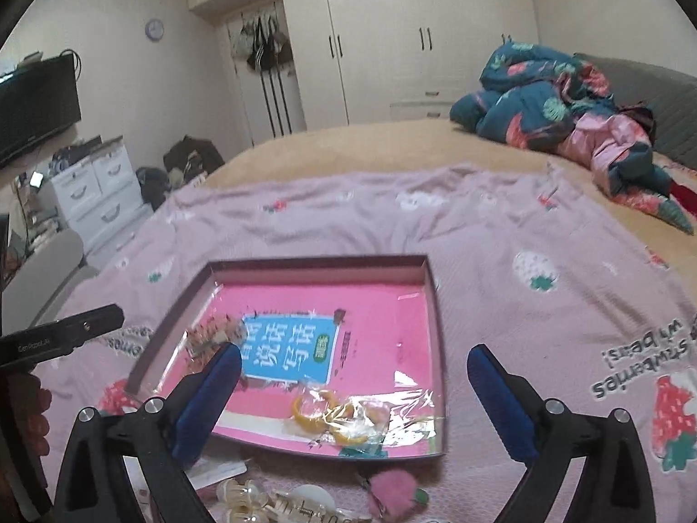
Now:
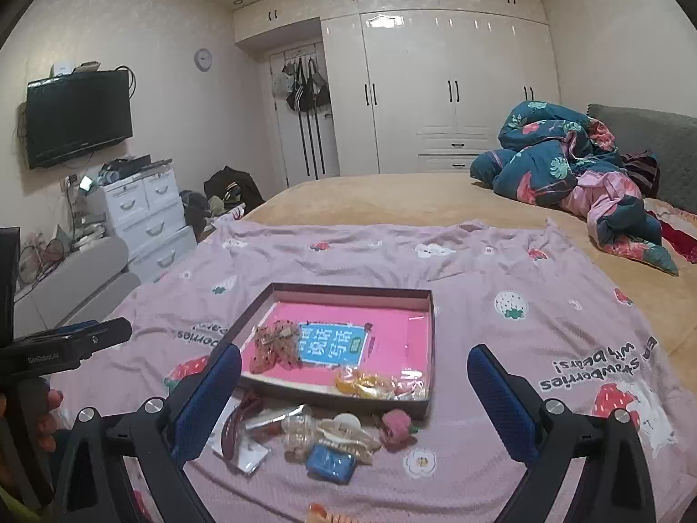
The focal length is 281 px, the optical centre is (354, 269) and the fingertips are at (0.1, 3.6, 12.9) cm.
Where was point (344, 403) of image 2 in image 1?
[308, 457]
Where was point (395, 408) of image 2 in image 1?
[390, 468]
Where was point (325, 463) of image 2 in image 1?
out of view
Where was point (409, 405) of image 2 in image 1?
[412, 461]
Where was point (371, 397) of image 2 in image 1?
[350, 443]
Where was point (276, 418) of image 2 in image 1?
[211, 479]
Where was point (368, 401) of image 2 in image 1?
[344, 461]
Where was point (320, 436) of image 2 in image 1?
[274, 519]
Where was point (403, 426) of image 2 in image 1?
[405, 501]
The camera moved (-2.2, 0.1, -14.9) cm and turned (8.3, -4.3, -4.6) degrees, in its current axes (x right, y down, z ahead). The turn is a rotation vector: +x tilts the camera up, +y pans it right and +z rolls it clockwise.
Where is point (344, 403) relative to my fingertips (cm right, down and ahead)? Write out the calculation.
Match in image 1: (308, 457)
Lens distortion: too large to triangulate
Depth ≈ 29.4 cm
Right of the camera ≈ -1.1 cm
Down from the camera ≈ 15.3 cm
From the fingertips = (right, down, depth) − fingertips = (-1.1, 15.3, 29.4) − (0.1, 3.6, 12.9) = (-1.2, 11.7, 16.5) cm
Is that point where the fingertips would close? no
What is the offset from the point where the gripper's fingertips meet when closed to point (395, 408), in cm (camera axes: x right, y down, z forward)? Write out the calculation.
Match in image 1: (390, 468)
Lens distortion: too large to triangulate
Depth ≈ 28.0 cm
Right of the camera ≈ 4.6 cm
Down from the camera ≈ 15.3 cm
From the fingertips = (right, down, depth) − fingertips = (4.6, 15.3, 28.0) − (0.1, 3.6, 12.9) = (4.5, 11.7, 15.1) cm
Is that point where the fingertips would close? no
